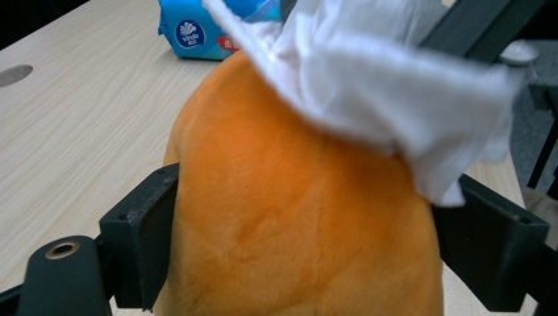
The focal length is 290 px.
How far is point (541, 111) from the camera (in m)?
1.08
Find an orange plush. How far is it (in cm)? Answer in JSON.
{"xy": [304, 240], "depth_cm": 6.7}
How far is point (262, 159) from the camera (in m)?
0.07
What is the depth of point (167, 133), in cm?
24.3
